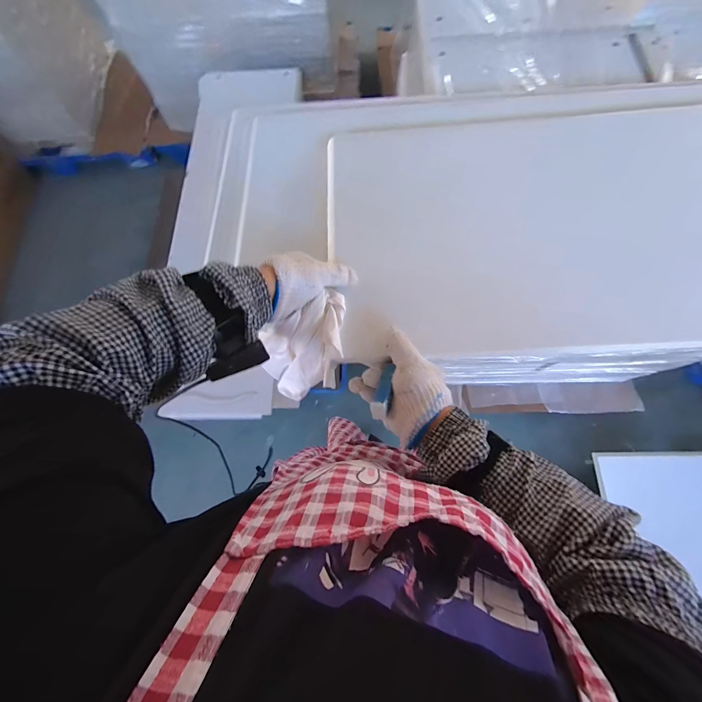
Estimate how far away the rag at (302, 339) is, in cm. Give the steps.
Opposite edges: (333, 289), (297, 402)
Actual span ≈ 16.2 cm
Span in pixels = √((333 − 297)² + (402 − 289)²) = 119 px
Focal length ≈ 310 px
Distance from the camera = focal length × actual span ÷ span in pixels = 310 × 16.2 ÷ 119 = 42.2 cm
